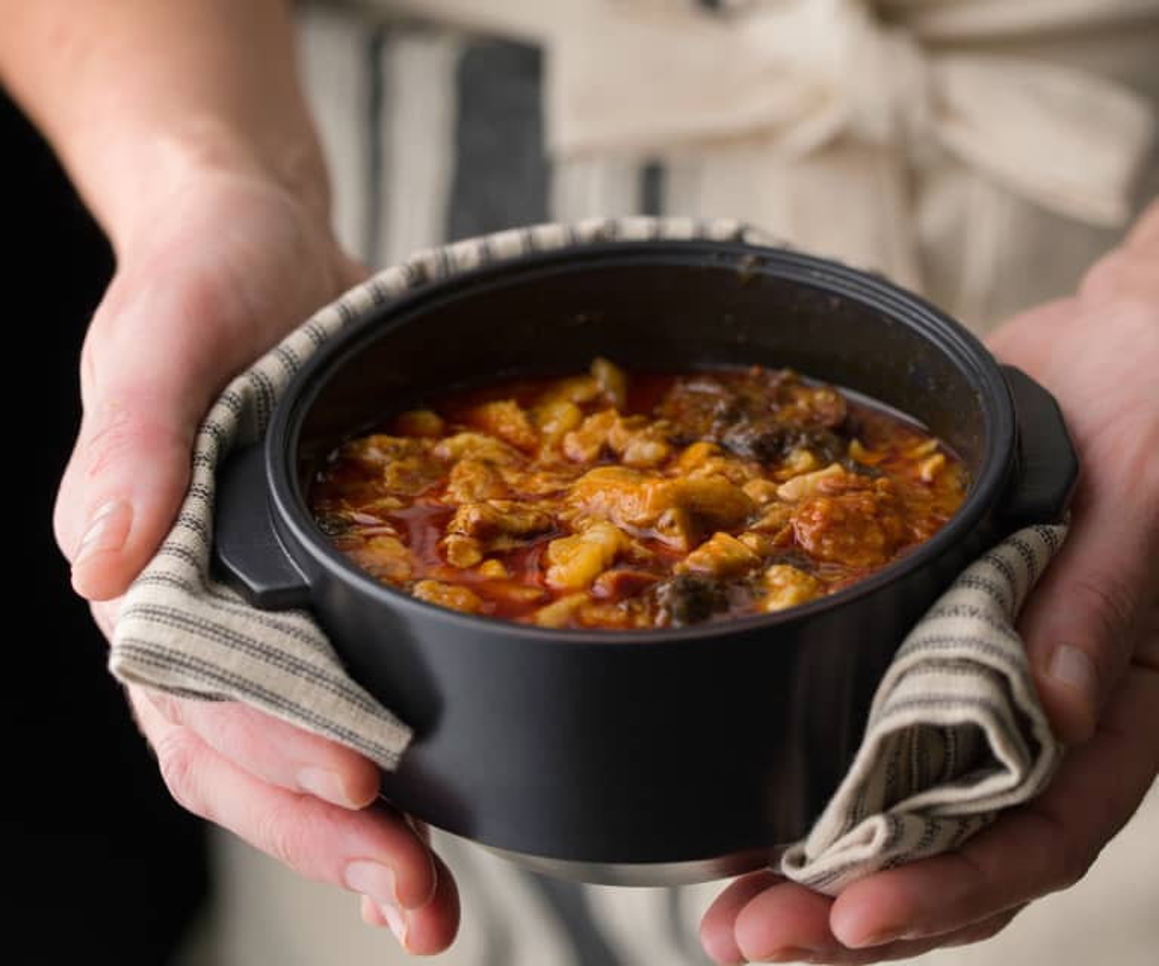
Taking depth into account, what's the distance between the black ceramic pot at [652, 694] and the chunk of meat at [661, 504], in meters? Answer in JSON.
Answer: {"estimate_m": 0.07}
Is pixel [786, 342] more in the foreground than pixel [875, 679]? Answer in JSON.
Answer: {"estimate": false}
distance camera the chunk of meat at [661, 504]
[meters] Answer in JSON.
Answer: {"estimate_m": 0.51}
What's the 3D distance pixel [786, 342] to pixel [1131, 780], in meters? Answer in JSON.
Answer: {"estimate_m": 0.14}
closest to cam between pixel [1131, 780] and the black ceramic pot at [652, 694]? Answer in JSON.
Answer: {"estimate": "black ceramic pot at [652, 694]"}
If I'm looking through this camera, how far away is pixel [1118, 747], in meters? Answer in JSON.
Answer: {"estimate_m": 0.52}
